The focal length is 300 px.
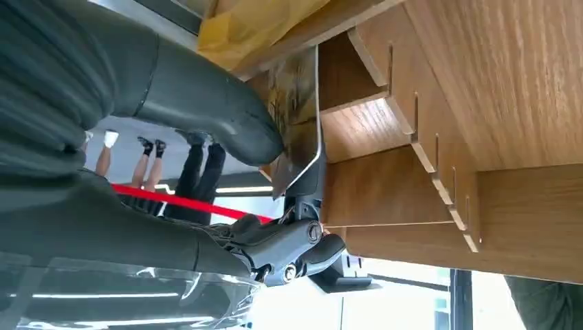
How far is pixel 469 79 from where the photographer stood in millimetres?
141

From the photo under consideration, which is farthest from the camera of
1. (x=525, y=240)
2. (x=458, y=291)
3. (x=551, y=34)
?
(x=458, y=291)

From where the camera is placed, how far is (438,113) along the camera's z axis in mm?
141

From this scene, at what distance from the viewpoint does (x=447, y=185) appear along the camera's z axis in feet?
0.470

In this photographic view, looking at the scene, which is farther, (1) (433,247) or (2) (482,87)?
(1) (433,247)

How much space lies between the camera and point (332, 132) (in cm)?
21.3

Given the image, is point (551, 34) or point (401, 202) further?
point (401, 202)

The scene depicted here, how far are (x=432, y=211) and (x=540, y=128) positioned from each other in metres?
0.068

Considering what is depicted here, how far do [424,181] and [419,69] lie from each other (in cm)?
8.1

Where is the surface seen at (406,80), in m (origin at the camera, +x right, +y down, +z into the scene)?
(0.045, -0.034, 0.117)

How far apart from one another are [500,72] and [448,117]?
0.029 metres

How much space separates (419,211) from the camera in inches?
7.12

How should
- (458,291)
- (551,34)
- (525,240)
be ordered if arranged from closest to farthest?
1. (551,34)
2. (525,240)
3. (458,291)

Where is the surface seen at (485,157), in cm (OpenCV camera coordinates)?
(11.8, -0.6, 18.0)

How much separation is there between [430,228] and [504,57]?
119 mm

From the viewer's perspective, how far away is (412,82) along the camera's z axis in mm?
121

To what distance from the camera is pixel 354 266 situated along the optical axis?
126.7 cm

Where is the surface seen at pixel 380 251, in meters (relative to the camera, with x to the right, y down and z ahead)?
(0.067, 0.064, 0.225)

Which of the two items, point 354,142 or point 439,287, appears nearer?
point 354,142

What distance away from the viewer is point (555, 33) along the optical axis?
113 millimetres

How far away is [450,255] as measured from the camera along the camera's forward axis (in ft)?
0.626

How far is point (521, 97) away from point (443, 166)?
0.050 meters

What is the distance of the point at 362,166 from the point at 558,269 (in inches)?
4.86
